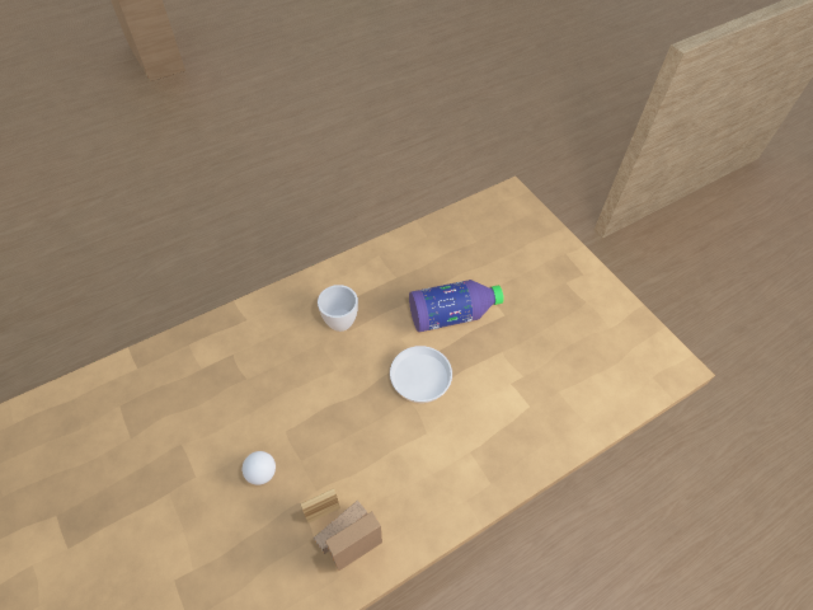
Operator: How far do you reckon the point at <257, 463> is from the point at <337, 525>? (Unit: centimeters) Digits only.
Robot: 13.0
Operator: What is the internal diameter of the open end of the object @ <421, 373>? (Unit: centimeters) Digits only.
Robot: 8.7
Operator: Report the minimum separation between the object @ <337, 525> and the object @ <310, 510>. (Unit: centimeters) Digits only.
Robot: 1.2
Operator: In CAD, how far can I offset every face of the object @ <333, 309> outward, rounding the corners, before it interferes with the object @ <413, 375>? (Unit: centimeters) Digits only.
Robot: 8.8
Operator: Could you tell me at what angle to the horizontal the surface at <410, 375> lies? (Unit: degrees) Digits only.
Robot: 0
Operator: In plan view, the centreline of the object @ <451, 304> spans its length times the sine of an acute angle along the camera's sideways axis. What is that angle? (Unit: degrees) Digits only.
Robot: 74
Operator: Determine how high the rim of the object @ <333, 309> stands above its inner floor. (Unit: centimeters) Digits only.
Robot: 4.9
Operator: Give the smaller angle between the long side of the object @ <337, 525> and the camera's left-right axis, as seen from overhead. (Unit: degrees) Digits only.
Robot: 41
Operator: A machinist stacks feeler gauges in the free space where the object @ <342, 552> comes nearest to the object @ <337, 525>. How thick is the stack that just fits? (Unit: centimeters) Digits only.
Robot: 0.8
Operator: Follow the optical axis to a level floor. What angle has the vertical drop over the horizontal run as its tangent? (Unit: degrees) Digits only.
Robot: 56
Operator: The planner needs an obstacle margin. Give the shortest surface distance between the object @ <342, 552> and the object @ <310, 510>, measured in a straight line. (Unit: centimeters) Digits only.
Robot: 4.6
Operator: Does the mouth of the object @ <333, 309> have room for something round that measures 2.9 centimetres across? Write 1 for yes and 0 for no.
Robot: 1
